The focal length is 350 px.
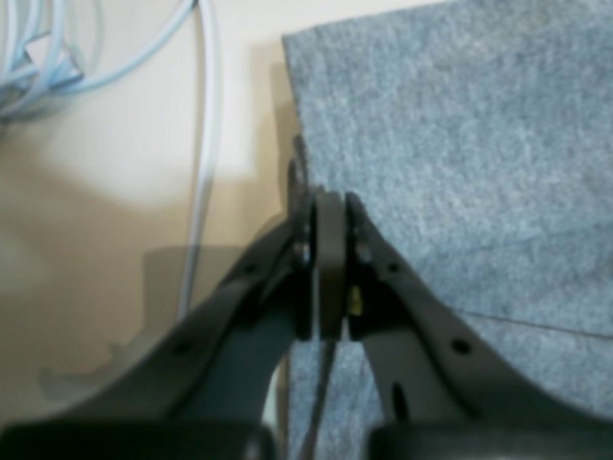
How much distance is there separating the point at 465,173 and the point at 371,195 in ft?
0.125

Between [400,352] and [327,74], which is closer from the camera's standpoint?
[400,352]

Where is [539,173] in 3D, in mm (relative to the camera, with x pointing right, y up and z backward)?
(92, 22, -131)

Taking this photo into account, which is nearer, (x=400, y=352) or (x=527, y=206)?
(x=400, y=352)

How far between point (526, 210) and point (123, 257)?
0.551 ft

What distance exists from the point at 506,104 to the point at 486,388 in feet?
0.386

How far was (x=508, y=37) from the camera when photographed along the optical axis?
0.416 feet

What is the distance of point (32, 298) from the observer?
6.44 inches

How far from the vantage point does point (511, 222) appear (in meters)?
0.129

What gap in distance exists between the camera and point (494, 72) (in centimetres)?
12.8

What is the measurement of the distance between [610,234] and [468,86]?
82 millimetres

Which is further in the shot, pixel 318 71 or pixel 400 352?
pixel 318 71

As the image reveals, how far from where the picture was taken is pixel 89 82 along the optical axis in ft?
0.497

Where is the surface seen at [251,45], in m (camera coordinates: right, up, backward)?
(-0.022, 0.075, -0.143)

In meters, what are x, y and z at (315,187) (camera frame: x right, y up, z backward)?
(0.003, 0.016, -0.129)

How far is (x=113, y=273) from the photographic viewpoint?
157mm

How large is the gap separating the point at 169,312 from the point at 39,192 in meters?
0.079

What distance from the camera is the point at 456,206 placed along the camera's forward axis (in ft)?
0.428

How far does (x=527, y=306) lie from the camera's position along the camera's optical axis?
0.467ft

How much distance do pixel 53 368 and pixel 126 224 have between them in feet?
0.253

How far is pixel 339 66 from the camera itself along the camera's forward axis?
12.9 centimetres
